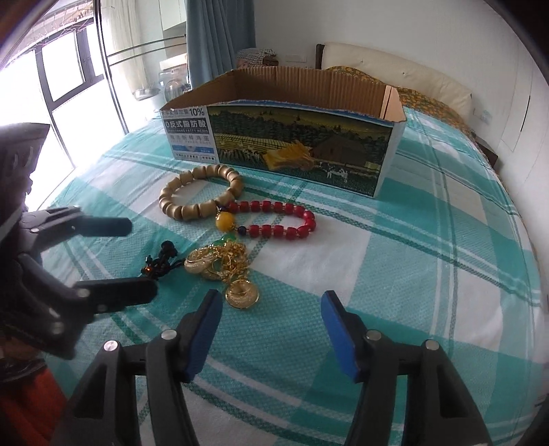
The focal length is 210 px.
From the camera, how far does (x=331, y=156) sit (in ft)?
0.602

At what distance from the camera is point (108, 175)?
0.270 meters

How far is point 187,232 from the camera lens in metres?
0.182

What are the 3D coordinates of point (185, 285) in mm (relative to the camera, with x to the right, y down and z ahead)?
(-65, 37, 148)

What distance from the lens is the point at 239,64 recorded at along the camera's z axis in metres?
1.610

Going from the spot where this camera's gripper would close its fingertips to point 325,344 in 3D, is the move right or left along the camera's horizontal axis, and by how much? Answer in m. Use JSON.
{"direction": "right", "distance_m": 0.034}

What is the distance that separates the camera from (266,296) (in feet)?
0.466

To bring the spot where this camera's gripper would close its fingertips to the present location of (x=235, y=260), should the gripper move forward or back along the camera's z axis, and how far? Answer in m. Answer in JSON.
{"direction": "forward", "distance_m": 0.026}

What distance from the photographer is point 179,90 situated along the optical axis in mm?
1771

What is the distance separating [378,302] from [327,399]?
0.252ft

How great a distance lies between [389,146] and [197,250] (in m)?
0.184

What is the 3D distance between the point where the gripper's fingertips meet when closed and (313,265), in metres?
0.044

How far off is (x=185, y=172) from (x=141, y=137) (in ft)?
0.877

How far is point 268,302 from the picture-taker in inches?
5.50

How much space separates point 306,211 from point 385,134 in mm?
99

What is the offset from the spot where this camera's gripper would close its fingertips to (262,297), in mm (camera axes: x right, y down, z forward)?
(-7, 5, 13)

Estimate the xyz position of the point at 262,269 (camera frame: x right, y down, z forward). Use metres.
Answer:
(-0.006, 0.024, 0.156)

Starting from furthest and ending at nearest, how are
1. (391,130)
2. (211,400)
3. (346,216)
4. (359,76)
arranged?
(359,76) > (346,216) > (391,130) > (211,400)

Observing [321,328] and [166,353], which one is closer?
[166,353]

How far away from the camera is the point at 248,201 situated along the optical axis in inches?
7.97

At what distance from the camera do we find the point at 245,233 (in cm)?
17.3

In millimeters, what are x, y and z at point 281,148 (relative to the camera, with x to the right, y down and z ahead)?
(11, -89, 198)

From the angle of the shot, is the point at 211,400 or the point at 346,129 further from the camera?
the point at 346,129

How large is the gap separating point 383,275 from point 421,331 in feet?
0.181

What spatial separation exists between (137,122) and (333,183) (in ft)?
10.352

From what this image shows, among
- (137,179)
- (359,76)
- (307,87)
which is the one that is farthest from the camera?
(359,76)

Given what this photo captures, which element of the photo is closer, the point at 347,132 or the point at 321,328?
the point at 321,328
